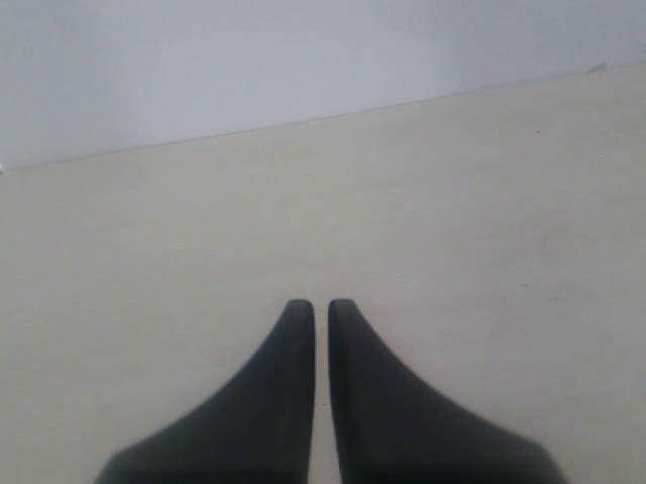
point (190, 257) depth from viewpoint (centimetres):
45.1
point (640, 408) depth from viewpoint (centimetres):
27.7
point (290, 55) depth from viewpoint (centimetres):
60.6
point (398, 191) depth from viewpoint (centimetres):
49.2
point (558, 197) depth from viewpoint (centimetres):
44.9
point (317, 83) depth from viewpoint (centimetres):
63.0
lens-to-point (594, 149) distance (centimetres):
50.8
